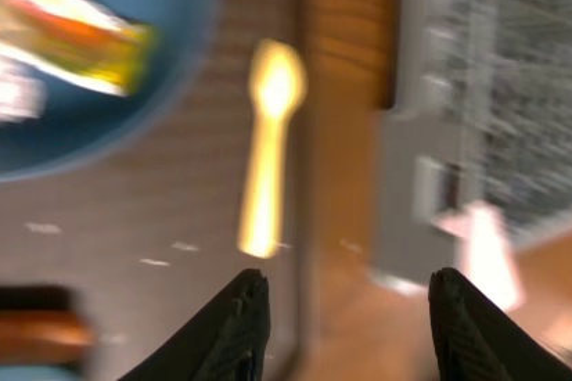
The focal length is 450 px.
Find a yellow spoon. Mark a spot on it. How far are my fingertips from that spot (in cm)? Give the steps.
Where the fingertips would meet: at (340, 291), depth ≈ 9.5 cm
Yellow spoon: at (276, 71), depth ≈ 33.1 cm
Ahead = object depth - fingertip depth = 33.1 - 9.5 = 23.6 cm
Right of the fingertips ≈ -5.0 cm
Down from the fingertips ≈ -7.8 cm
Distance = sqrt(ahead^2 + right^2 + down^2) = sqrt(23.6^2 + (-5.0)^2 + (-7.8)^2) = 25.4 cm
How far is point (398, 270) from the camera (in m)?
0.41
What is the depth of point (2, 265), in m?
0.23
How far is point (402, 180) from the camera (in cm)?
40.3
